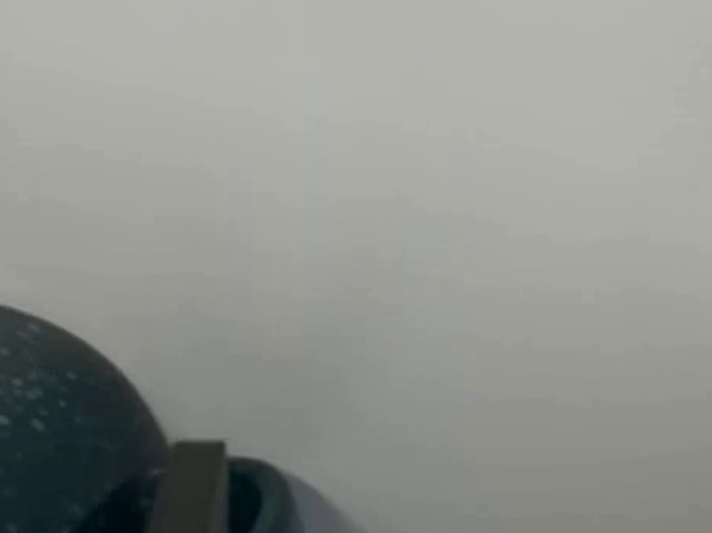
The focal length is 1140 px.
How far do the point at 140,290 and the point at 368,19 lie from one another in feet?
0.258

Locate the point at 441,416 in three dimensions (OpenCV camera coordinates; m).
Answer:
(0.019, 0.034, 0.258)

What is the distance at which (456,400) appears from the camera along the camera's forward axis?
0.257 m

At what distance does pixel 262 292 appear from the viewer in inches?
10.07

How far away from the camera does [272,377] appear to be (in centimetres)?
26.0

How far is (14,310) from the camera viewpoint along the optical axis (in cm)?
26.2

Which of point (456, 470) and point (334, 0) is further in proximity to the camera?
point (456, 470)

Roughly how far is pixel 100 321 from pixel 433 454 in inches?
3.27

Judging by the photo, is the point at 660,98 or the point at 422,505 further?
the point at 422,505

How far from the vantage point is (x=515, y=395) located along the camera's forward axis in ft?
0.838

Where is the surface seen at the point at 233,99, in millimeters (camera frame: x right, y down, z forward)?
(-26, -35, 247)

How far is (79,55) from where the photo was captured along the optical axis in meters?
0.248

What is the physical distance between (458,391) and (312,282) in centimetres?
4.1

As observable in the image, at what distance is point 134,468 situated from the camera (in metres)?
0.237

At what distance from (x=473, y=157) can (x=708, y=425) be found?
79 mm

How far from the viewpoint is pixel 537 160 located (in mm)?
243

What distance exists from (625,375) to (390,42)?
0.290 ft

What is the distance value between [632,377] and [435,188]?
0.060 m

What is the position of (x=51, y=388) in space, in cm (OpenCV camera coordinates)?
(-6.2, 2.5, 23.0)

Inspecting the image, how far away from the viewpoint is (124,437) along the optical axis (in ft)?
0.795
